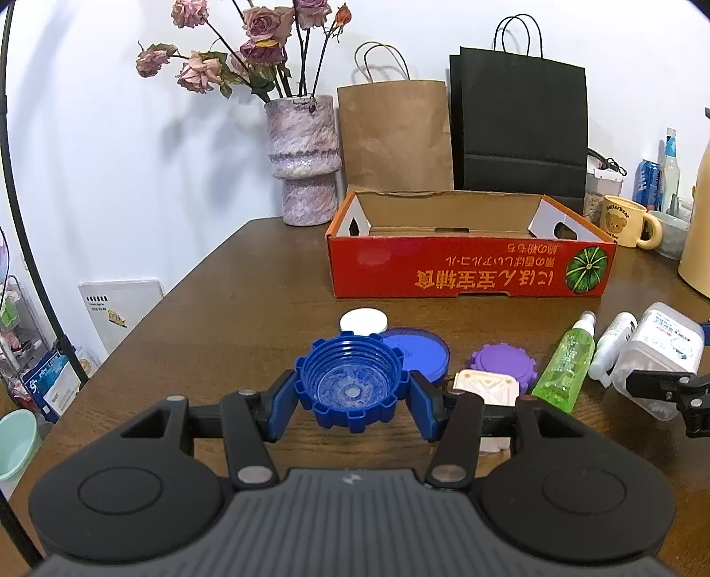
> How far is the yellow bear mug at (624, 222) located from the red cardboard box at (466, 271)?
about 40.9 centimetres
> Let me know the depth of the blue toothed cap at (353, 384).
about 15.1 centimetres
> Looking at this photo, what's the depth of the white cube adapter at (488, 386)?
about 18.5 centimetres
